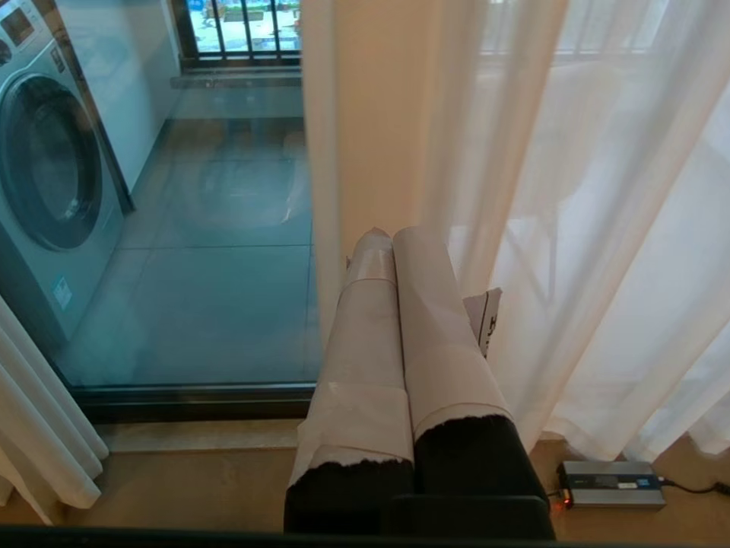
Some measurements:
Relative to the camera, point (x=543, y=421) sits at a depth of one hundred eleven centimetres.
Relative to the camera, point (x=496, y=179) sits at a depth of sixty-five centimetres.
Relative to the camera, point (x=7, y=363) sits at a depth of eighty-nine centimetres.
